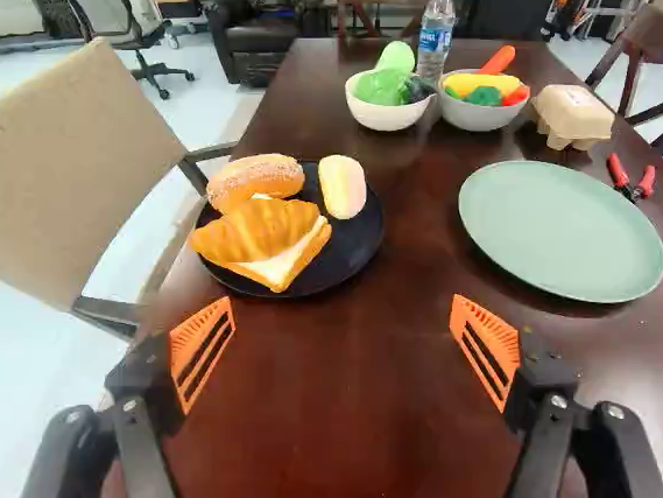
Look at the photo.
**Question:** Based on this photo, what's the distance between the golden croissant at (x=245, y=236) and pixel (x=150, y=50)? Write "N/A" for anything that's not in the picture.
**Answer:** 3916 millimeters.

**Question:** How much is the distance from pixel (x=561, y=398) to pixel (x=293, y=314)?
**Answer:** 249 millimeters.

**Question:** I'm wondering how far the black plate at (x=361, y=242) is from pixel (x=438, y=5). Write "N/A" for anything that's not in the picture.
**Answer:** 512 millimeters.

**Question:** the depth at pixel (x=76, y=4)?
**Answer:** 1753 millimeters.

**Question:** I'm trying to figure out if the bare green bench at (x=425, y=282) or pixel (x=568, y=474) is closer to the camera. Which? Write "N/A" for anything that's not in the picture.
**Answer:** N/A

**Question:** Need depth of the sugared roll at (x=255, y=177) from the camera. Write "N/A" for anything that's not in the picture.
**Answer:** 375 millimeters.

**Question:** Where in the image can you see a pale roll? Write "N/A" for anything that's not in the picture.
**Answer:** (x=344, y=187)

